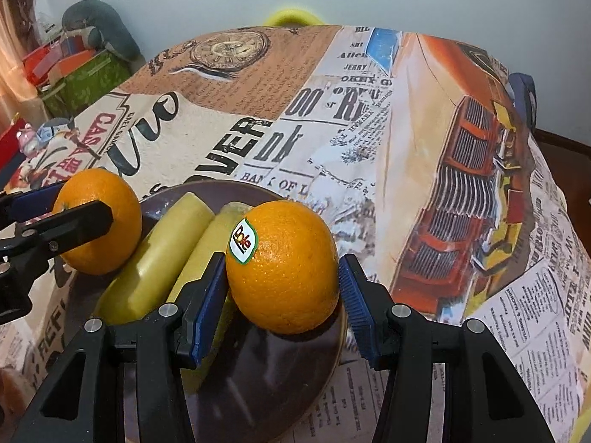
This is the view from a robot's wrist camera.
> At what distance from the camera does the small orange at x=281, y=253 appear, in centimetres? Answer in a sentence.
From where the picture was taken, the small orange at x=281, y=253 is about 9.6 centimetres away.
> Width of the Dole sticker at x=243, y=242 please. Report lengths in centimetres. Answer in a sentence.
The physical width of the Dole sticker at x=243, y=242 comes out to 1.3 centimetres.
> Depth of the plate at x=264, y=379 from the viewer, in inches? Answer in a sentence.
The z-distance from the camera to the plate at x=264, y=379 is 4.5 inches.
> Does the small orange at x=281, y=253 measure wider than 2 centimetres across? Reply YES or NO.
YES
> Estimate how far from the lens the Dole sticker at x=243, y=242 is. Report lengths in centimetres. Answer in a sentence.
The camera is separated from the Dole sticker at x=243, y=242 by 10.0 centimetres.
